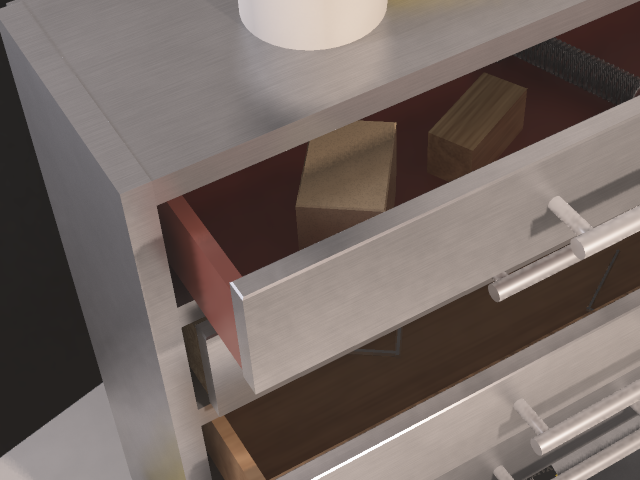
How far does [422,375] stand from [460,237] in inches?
8.96

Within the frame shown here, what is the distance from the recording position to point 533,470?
801mm

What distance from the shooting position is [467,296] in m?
0.803

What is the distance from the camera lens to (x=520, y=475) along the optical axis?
795 mm

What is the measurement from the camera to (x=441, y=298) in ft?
1.881

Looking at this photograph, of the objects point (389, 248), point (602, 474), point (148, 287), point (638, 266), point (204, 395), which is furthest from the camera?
point (602, 474)

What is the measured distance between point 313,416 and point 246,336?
23.9 cm

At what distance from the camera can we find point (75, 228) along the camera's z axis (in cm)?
66.8

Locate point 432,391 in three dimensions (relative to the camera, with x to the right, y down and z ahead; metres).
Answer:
(0.071, 0.096, 0.750)

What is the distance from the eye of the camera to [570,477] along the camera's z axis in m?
0.759

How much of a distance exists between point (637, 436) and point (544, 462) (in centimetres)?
6.5

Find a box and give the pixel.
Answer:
(346, 179)

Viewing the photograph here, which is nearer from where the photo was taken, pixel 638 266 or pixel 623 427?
pixel 638 266

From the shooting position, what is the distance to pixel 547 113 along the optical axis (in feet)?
2.186

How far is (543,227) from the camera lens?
581 mm

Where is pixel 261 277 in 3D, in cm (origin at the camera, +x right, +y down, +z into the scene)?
(-2.5, 1.6, 50.2)

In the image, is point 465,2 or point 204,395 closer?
point 465,2

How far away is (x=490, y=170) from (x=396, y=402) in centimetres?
24.6
